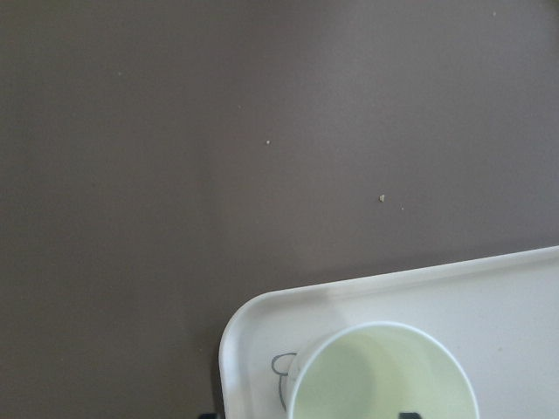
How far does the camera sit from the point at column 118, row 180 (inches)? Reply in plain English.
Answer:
The range from the camera to the point at column 118, row 180 is 9.9 inches.
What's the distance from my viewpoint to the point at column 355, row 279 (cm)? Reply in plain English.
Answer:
Looking through the camera, the point at column 355, row 279 is about 24.6 centimetres away.
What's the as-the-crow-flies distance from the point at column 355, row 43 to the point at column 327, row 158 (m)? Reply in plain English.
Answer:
The vector from the point at column 355, row 43 to the point at column 327, row 158 has a length of 0.090 metres.
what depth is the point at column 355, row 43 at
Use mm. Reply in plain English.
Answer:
The distance from the camera to the point at column 355, row 43 is 289 millimetres.
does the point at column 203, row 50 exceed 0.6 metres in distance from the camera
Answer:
Nope
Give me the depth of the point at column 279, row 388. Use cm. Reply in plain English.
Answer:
The z-distance from the camera to the point at column 279, row 388 is 23.2 centimetres.
